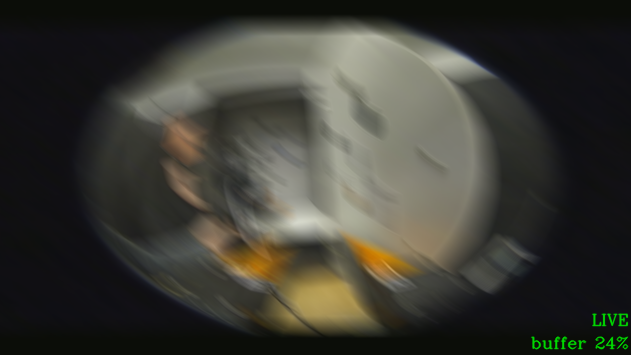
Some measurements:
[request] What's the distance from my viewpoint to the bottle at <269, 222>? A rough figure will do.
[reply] 55 cm
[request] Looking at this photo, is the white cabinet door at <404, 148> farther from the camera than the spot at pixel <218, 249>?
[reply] No
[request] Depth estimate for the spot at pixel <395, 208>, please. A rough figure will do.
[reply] 15 cm
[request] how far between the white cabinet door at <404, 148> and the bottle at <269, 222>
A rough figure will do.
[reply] 54 cm
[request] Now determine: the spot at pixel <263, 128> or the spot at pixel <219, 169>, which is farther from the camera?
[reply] The spot at pixel <263, 128>
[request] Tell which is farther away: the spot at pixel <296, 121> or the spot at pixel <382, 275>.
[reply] The spot at pixel <296, 121>
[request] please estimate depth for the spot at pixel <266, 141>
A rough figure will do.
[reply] 72 cm
